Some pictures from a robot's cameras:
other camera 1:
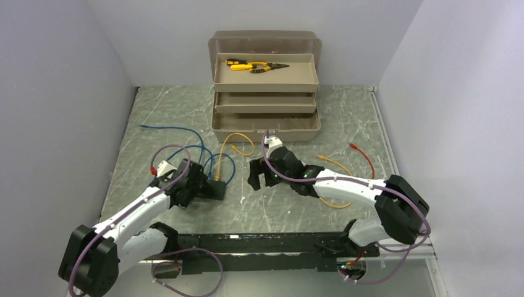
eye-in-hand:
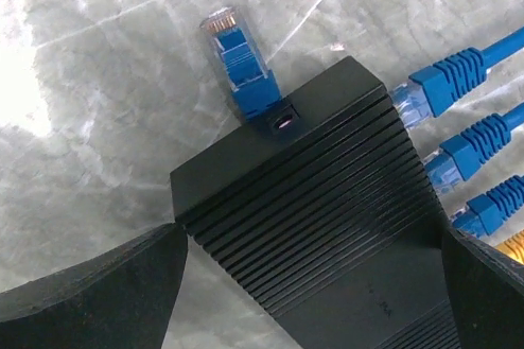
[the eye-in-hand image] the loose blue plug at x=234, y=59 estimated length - 32 millimeters
